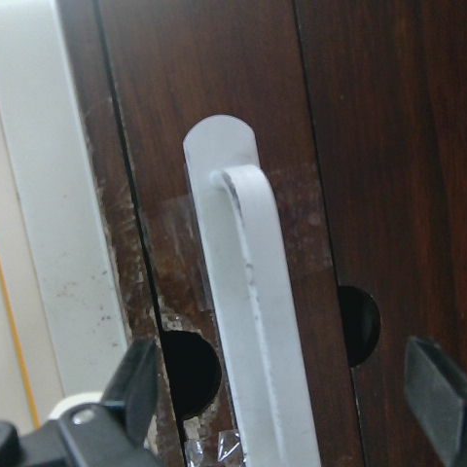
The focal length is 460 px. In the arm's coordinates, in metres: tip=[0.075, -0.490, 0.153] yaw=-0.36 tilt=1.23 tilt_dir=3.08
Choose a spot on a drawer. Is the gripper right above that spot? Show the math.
Drawer: at (385, 175)
Where the gripper would land: (280, 342)
Offset right in the image ~ -0.053 m, after correcting for the viewing angle (in raw pixels, the point is right of the landing spot)
Offset up in the image ~ 0.031 m
Image right, in the arm's axes = (cos(yaw), sin(yaw)) = (cos(-0.36), sin(-0.36)) = (0.936, -0.352)
Image up, in the arm's axes = (-sin(yaw), cos(yaw)) = (0.352, 0.936)
Move = offset right * image right + offset up * image up = -0.053 * (0.936, -0.352) + 0.031 * (0.352, 0.936) = (-0.039, 0.048) m
Goal = tip + move = (0.075, -0.490) + (-0.039, 0.048) = (0.036, -0.442) m
Distance to move = sqrt((-0.039)**2 + 0.048**2) = 0.062 m
Lined up (within 0.02 m)? 0.062 >= 0.02, so no
